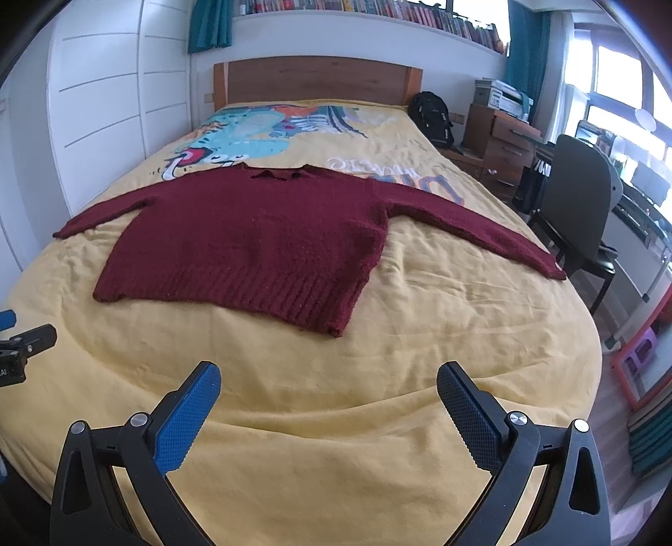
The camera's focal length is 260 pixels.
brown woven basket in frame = N.
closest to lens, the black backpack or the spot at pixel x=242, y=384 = spot at pixel x=242, y=384
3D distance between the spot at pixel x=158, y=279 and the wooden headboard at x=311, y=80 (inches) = 73
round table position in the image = Not in the image.
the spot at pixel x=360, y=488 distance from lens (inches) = 6
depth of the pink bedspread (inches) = Can't see any pink bedspread.
